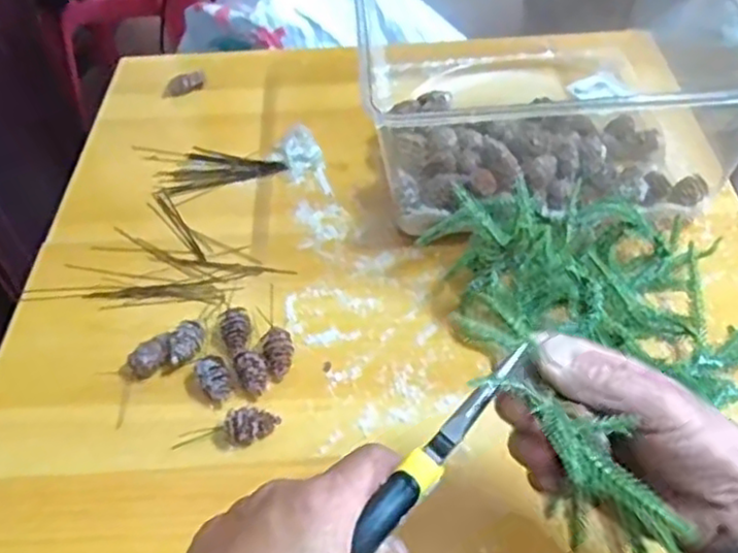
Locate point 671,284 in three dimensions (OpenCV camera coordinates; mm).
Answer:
(227, 6, 540)

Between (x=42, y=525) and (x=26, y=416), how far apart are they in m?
0.09

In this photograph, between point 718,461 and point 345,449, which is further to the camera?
point 345,449

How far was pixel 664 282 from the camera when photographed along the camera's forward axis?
54.0cm

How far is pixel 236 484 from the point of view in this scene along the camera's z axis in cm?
45.9

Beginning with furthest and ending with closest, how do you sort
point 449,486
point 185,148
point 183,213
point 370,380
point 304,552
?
point 185,148 → point 183,213 → point 370,380 → point 449,486 → point 304,552

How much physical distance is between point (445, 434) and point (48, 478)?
0.947 feet

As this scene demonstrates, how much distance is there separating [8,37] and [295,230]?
0.70m

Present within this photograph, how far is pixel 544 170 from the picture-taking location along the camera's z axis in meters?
0.57

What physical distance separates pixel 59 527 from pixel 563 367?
322 mm

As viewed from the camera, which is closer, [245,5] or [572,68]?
[572,68]

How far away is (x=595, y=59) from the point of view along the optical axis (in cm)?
73.7

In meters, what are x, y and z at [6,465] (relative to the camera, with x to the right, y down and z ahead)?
(-0.237, 0.124, 0.471)

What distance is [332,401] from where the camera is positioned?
498 mm

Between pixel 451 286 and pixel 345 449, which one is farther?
pixel 451 286

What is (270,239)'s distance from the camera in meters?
0.60

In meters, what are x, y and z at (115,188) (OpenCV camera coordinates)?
(-0.231, -0.080, 0.657)

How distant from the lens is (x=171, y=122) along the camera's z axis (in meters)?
0.72

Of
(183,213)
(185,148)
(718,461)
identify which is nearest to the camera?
(718,461)

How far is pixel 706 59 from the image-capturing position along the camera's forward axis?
950mm

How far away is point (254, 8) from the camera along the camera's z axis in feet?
3.04

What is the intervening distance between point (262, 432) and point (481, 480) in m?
0.15

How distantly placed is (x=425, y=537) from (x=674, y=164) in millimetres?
407
